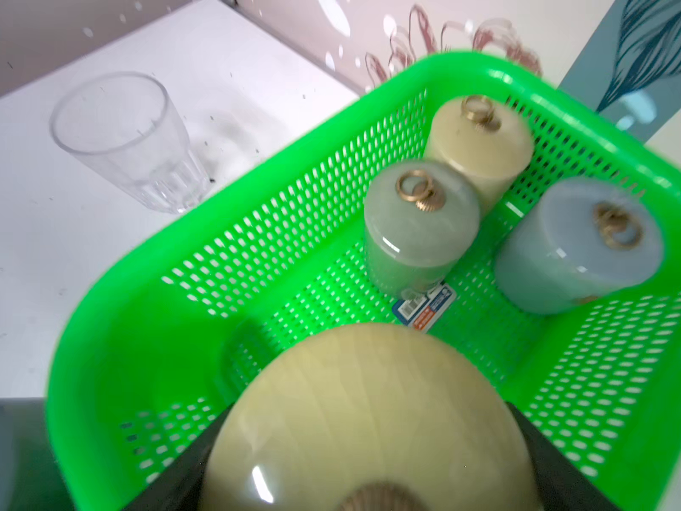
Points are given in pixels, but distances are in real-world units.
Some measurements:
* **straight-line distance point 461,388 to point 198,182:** 30.2cm
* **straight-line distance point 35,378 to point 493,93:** 43.4cm
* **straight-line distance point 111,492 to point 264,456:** 12.2cm
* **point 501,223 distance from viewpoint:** 27.6cm
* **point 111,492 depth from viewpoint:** 13.5cm
